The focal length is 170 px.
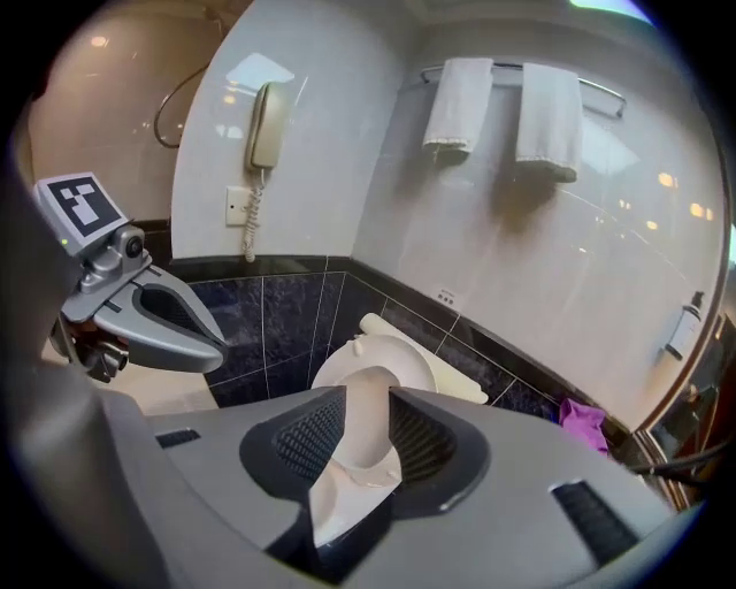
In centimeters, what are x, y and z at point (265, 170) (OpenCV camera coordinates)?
(-24.9, -31.5, 32.1)

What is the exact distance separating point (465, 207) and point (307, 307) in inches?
24.68

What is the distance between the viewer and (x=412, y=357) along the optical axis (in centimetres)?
35.9

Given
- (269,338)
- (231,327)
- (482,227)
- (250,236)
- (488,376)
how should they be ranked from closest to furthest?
1. (250,236)
2. (482,227)
3. (488,376)
4. (231,327)
5. (269,338)

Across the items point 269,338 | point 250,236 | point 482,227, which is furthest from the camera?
point 269,338

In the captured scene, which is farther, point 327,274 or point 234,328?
point 327,274

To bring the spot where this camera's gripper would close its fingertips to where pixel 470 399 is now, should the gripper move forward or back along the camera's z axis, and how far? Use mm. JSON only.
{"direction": "forward", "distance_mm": 274}

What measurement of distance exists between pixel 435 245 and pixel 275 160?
0.459 m

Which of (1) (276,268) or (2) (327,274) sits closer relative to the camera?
(1) (276,268)

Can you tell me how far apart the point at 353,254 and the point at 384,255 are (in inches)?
6.03

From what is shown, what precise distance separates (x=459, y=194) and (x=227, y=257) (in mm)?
633

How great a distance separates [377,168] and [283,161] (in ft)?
1.122

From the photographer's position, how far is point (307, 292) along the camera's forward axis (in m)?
0.626

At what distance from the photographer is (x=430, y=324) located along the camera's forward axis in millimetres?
515

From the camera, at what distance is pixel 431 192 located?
1.452ft

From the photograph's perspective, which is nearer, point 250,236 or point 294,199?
point 250,236

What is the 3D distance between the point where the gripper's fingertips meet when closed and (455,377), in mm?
428

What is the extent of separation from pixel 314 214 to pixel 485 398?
73.1 centimetres

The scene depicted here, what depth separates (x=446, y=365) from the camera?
0.463 m

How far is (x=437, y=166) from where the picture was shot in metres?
0.412

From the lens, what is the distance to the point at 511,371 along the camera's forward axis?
37.1 centimetres

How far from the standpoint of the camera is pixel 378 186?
55.2 cm

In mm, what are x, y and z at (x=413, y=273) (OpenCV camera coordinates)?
(139, -90, 528)

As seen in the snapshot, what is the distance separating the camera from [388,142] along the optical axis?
19.32 inches

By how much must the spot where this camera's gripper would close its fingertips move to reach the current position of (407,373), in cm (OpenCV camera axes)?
(9.3, 10.5, 25.8)

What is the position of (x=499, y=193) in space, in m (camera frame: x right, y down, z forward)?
(0.325, -0.270, 0.330)

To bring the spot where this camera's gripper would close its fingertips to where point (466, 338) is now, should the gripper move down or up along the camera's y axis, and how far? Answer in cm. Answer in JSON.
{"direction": "down", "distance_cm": 5.0}
